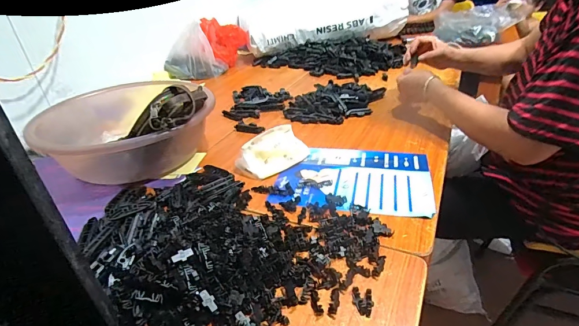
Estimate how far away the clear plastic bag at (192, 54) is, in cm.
124.9
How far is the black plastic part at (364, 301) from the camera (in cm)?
41.5
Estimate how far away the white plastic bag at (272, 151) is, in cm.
69.8
